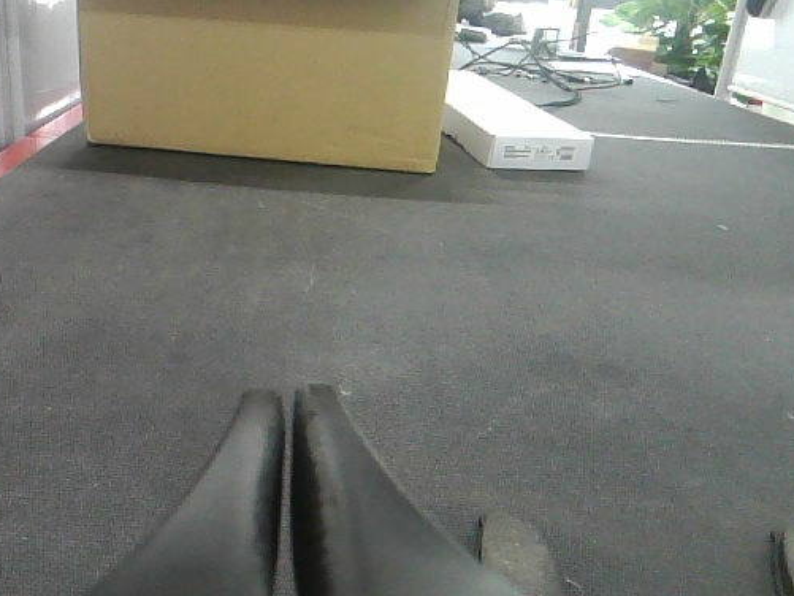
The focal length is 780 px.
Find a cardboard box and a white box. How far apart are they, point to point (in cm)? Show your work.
Cardboard box: at (221, 53), depth ≈ 94.1 cm
White box: at (506, 132), depth ≈ 103.1 cm
Offset in the image plane ≈ 37.7 cm
Depth offset = 103.1 - 94.1 = 9.0 cm
Straight-line distance = sqrt(offset in the image plane^2 + depth offset^2) = sqrt(37.7^2 + 9.0^2) = 38.8 cm
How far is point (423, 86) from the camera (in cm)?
94.0
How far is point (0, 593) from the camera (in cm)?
32.2
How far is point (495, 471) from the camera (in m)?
0.415
